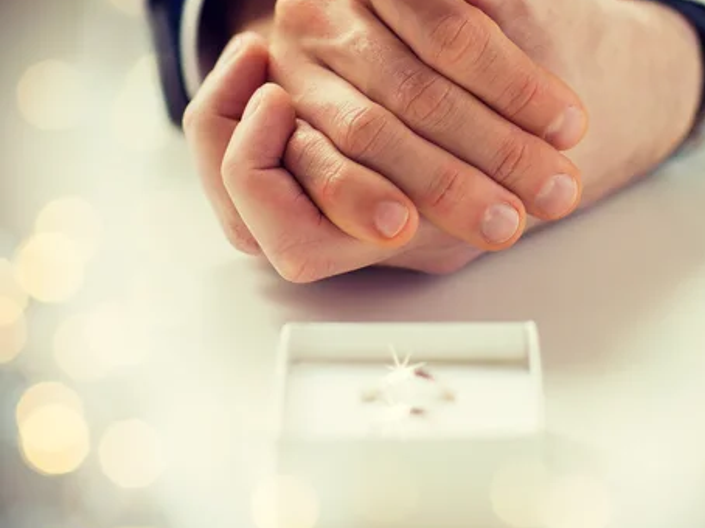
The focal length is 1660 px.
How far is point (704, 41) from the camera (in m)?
0.548
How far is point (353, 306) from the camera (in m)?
0.466
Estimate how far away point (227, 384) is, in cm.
44.1
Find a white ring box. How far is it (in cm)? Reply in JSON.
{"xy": [409, 423], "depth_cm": 40.0}
